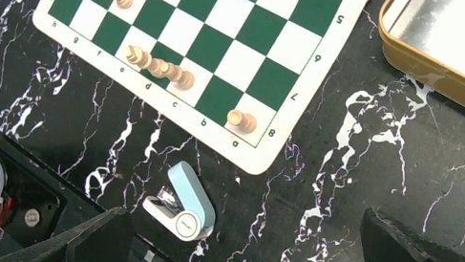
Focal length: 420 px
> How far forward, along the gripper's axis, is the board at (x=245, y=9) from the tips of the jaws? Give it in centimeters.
Approximately 27.3 centimeters.
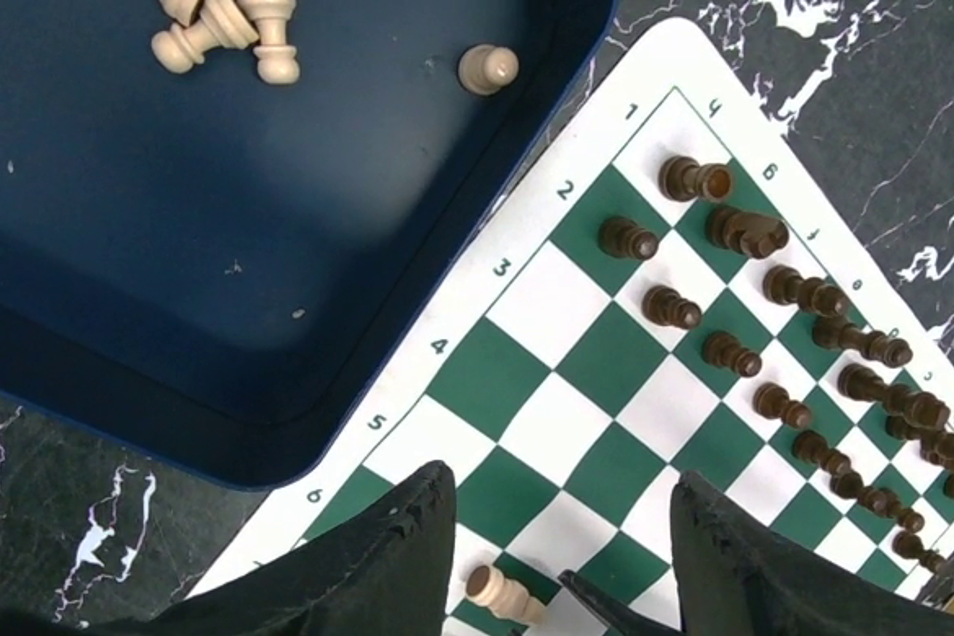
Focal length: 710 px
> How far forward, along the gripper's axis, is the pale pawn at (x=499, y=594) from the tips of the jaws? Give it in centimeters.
Approximately 4.5 centimeters.
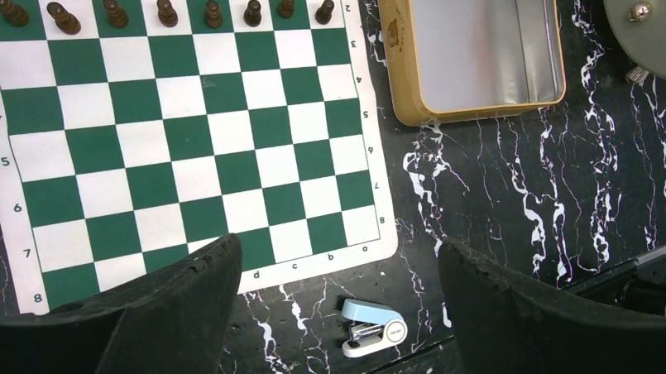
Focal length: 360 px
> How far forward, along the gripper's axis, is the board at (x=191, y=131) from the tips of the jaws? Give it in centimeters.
Approximately 17.0 centimeters.
